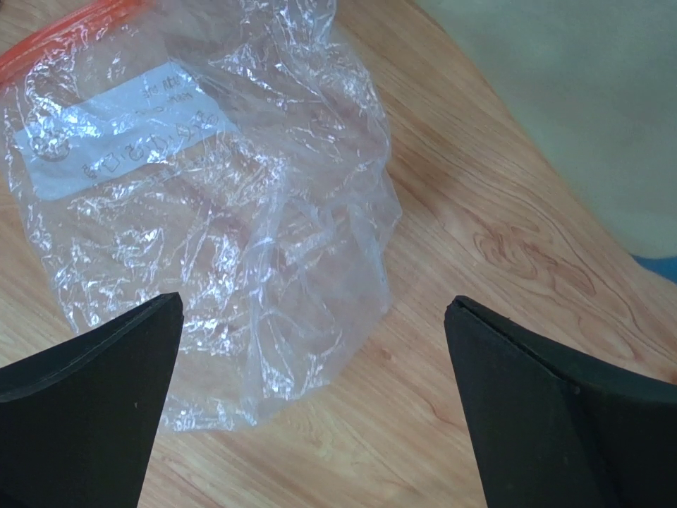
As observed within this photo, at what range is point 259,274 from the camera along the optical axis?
29.8 centimetres

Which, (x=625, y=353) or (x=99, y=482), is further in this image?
(x=625, y=353)

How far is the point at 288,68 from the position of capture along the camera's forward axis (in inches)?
10.16

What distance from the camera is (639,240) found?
0.782 ft

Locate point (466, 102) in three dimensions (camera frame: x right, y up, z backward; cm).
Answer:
(7.1, 8.5, -25.7)

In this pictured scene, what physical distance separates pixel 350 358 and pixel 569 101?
200 millimetres

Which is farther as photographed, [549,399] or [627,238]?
[627,238]

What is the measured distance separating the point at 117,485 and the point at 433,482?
29.1 cm

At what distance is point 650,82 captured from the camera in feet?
0.52

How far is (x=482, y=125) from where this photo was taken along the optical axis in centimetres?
26.0

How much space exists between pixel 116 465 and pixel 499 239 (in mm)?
240

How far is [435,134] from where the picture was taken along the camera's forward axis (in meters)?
0.26

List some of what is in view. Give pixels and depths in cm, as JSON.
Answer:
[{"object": "bag", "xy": [216, 233], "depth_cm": 29.1}, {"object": "zipper", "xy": [46, 43], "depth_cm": 26.1}]

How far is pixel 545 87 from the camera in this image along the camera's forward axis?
19.3cm

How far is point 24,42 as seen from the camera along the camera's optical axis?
261 mm

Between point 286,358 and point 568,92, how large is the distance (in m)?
0.23

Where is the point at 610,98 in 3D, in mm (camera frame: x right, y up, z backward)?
(101, 58, -173)

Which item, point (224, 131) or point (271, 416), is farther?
point (271, 416)
